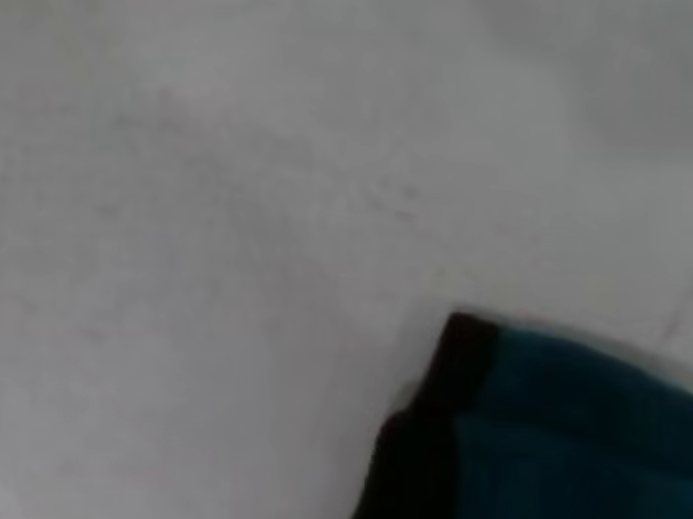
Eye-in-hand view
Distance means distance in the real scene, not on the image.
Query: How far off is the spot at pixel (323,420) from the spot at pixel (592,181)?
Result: about 59 millimeters
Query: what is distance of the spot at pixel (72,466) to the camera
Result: about 196 millimeters
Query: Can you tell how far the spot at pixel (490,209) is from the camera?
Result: about 199 millimeters
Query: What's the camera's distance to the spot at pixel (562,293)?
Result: about 200 millimeters
